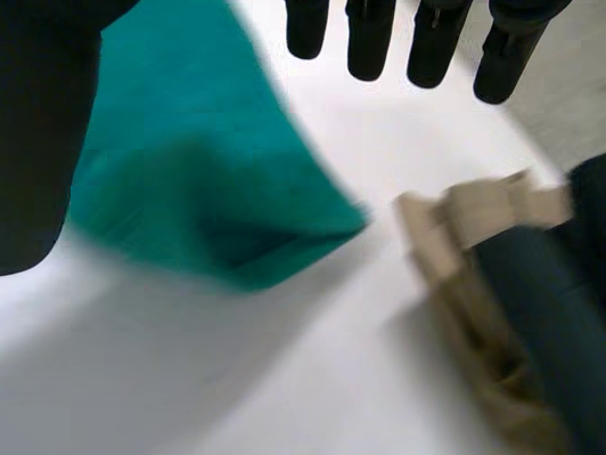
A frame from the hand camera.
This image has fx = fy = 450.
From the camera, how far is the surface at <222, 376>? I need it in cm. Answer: 20.2 cm
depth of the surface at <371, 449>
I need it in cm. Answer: 22.8 cm
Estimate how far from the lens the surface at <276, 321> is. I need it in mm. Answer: 228 mm
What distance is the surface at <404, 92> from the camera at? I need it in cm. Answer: 46.3 cm
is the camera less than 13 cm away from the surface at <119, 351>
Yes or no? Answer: No
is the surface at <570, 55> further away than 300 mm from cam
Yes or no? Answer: Yes
